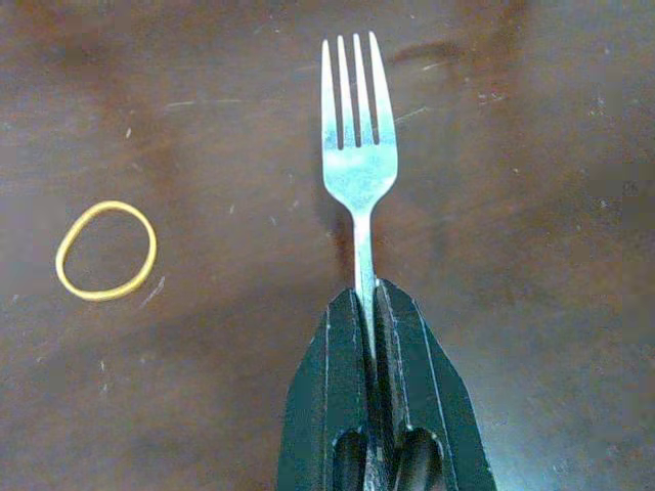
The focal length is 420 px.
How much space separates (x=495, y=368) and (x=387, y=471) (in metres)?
0.078

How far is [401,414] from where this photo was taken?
0.065 meters

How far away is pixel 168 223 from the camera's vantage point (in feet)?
0.566

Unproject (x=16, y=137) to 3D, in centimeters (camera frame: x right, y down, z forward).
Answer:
(-15.3, -5.2, 20.2)

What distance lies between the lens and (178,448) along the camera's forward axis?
13.6cm

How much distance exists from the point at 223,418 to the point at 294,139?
11.7 centimetres

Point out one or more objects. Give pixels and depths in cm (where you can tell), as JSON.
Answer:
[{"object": "silver fork", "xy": [357, 163], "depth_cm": 11.6}, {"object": "yellow rubber band", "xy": [105, 251]}]

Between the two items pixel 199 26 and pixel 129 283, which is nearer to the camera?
pixel 129 283

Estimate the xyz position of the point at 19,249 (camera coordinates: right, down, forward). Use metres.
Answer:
(-0.128, 0.002, 0.171)

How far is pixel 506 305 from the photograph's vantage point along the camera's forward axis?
0.491 feet

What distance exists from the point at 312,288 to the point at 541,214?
9.5cm

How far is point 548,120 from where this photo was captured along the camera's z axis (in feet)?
0.604

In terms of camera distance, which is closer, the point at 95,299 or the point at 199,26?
the point at 95,299

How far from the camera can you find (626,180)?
6.61 inches

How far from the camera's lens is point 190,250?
6.55 inches

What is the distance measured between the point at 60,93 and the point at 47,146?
37 mm

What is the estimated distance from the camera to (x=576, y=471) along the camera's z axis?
0.418 feet
